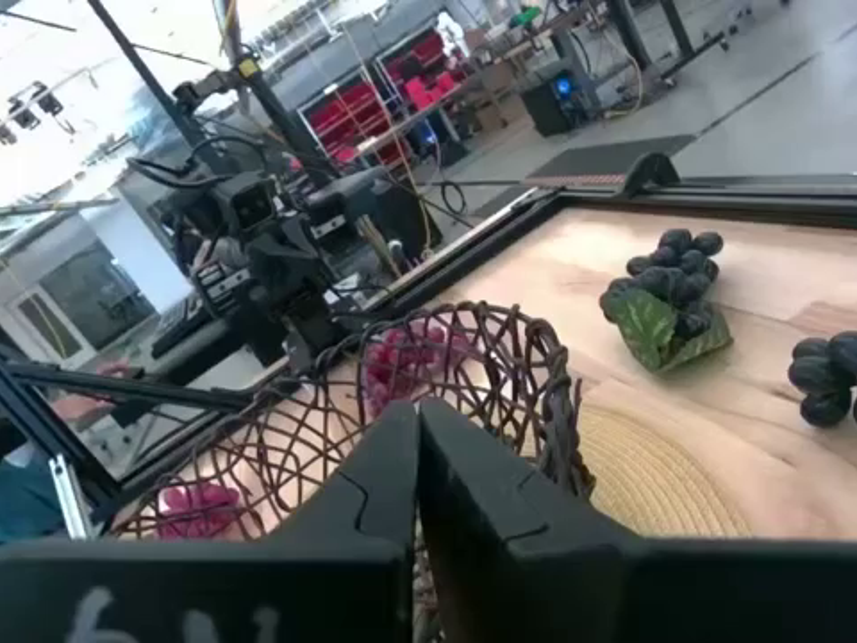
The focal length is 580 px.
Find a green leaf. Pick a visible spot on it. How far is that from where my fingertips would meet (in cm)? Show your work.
Where the fingertips would meet: pixel (417, 425), depth: about 10.9 cm
Green leaf: pixel (645, 315), depth: about 36.7 cm
Ahead = object depth - fingertip depth = 36.7 - 10.9 = 25.8 cm
Right of the fingertips: about 17.0 cm
Down from the fingertips: about -2.6 cm
Total distance = sqrt(ahead^2 + right^2 + down^2) = sqrt(25.8^2 + 17.0^2 + (-2.6)^2) = 31.0 cm
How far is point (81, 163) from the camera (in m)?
3.945
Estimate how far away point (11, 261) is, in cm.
384.4
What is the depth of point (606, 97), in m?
4.378
